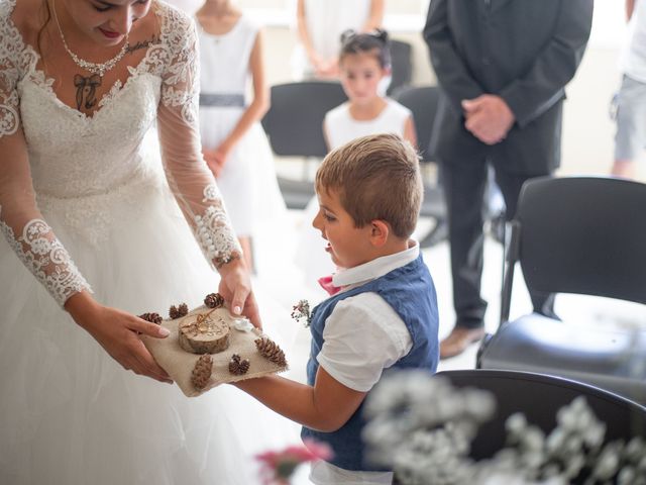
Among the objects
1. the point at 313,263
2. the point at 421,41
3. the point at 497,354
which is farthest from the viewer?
the point at 421,41

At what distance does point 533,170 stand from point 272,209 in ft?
4.63

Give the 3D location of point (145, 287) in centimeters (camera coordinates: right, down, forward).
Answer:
(-43, 11, 207)

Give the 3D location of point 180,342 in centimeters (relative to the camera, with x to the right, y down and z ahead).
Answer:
(-26, 18, 156)

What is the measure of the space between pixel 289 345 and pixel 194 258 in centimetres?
38

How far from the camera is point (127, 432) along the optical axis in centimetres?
191

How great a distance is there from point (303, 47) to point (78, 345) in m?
3.93

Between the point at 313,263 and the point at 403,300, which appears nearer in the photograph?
the point at 403,300

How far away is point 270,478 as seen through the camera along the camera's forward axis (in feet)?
2.60

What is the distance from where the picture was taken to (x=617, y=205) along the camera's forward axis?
8.39 ft

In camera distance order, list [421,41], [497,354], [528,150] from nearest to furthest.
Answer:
[497,354] < [528,150] < [421,41]

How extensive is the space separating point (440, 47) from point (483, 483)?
2.79m

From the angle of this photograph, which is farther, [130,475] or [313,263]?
[313,263]

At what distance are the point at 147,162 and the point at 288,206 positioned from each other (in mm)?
2252

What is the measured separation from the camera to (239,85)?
395 cm

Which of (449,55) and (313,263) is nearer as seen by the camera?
(449,55)

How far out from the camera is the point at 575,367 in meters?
2.38

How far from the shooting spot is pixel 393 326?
4.84 feet

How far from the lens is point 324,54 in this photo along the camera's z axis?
5395mm

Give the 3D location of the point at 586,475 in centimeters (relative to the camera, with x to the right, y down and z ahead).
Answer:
(30, 27, 97)

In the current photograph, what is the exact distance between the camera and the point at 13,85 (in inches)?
71.7

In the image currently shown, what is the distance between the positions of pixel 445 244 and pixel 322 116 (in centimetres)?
115

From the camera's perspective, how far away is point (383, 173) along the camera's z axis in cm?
153
